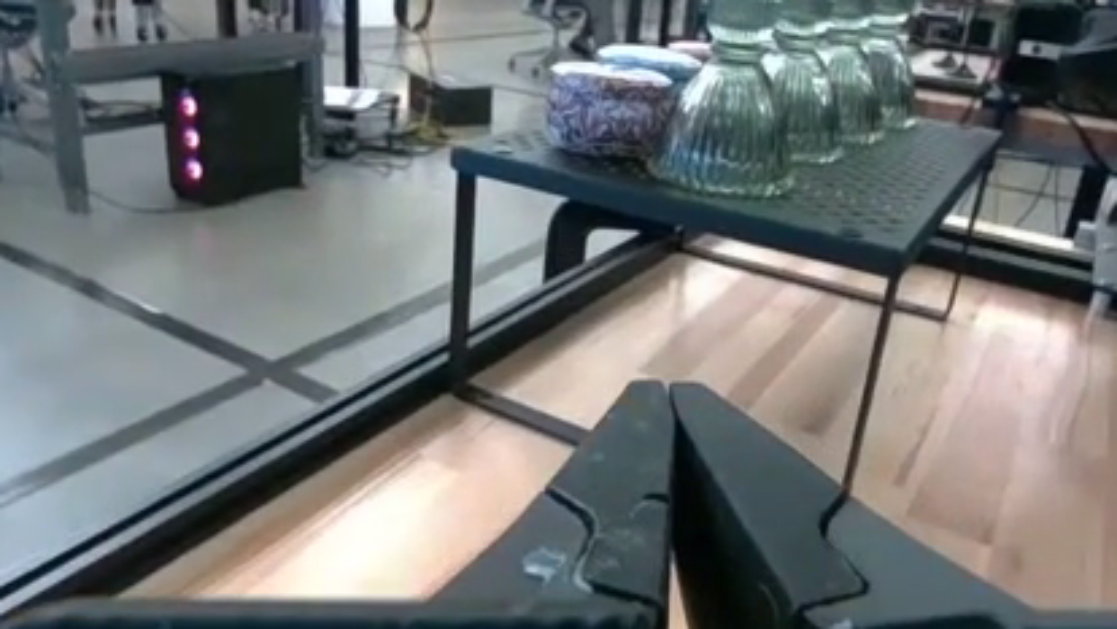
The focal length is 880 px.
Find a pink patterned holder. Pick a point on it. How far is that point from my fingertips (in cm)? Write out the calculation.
Where the fingertips would meet: at (670, 446), depth ≈ 11.0 cm
Pink patterned holder: at (611, 103), depth ≈ 42.2 cm
Forward = object depth - fingertip depth = 42.2 - 11.0 = 31.2 cm
Right of the fingertips ≈ 0.0 cm
Down from the fingertips ≈ -11.0 cm
Distance = √(forward² + right² + down²) = √(31.2² + 0.0² + (-11.0)²) = 33.1 cm
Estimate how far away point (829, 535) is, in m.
0.067
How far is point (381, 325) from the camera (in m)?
2.275
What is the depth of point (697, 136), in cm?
40.9
